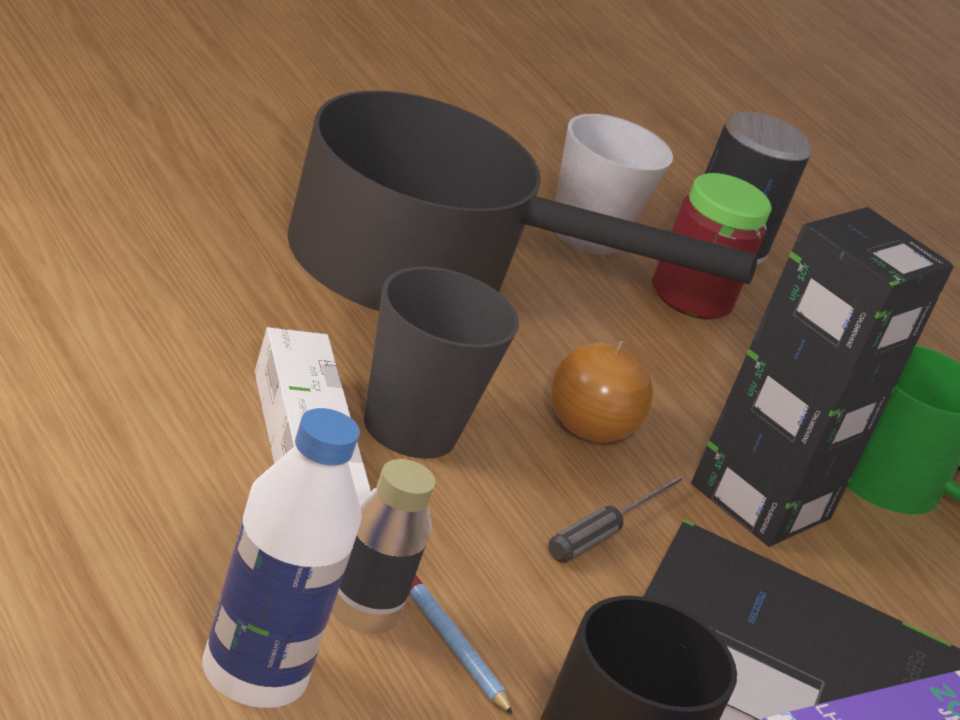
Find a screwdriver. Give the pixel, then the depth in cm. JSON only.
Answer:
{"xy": [593, 529], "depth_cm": 122.7}

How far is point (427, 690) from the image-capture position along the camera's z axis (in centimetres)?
108.7

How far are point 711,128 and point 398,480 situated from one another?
86.7cm

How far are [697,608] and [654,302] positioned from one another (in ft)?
1.333

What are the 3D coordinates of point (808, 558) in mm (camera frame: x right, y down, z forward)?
(217, 131, 1302)

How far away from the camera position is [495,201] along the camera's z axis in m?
1.500

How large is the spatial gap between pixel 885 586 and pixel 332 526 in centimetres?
47.2

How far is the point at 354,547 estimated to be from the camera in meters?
1.091

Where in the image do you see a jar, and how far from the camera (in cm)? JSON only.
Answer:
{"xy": [720, 222], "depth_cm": 148.4}

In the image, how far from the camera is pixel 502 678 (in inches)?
43.82

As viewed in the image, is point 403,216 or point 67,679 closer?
point 67,679

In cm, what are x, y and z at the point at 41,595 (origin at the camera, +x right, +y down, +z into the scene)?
(-23.7, 12.7, 106.1)

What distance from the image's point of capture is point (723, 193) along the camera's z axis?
1.498 metres

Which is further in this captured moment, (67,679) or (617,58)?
(617,58)

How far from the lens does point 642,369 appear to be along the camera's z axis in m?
1.324

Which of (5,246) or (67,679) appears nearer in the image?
(67,679)

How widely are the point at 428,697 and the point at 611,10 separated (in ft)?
3.622

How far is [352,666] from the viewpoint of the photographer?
1085 mm

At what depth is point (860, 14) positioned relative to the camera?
7.361 ft
